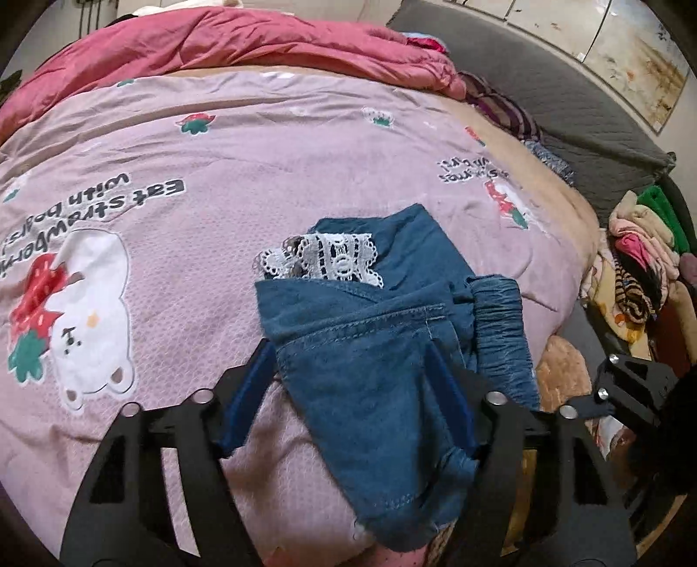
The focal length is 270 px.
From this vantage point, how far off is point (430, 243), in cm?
I'd say 22.1 cm.

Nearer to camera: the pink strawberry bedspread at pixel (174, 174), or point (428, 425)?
Point (428, 425).

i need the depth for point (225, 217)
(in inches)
About 8.0 in.

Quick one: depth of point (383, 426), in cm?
Maybe 11.6 cm.

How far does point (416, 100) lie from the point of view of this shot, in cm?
The depth is 57.1 cm.

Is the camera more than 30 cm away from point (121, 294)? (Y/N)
N

